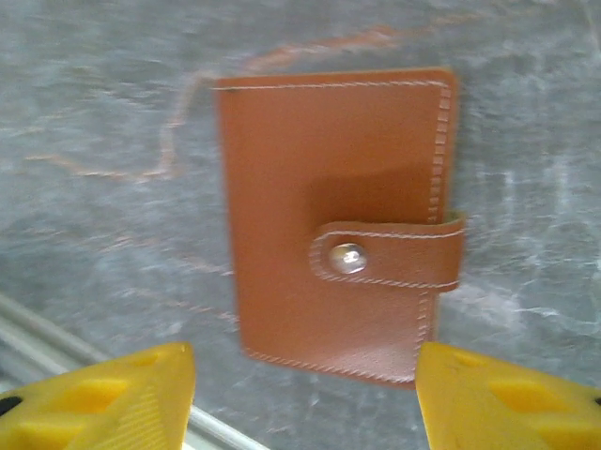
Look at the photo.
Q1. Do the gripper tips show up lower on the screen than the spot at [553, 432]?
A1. no

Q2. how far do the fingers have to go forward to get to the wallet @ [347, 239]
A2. 2.6 centimeters

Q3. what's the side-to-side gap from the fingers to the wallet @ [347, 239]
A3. 1.2 centimeters to the right

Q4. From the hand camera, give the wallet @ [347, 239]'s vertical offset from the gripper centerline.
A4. 2.1 centimeters up

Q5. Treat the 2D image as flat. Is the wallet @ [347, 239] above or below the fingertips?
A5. above

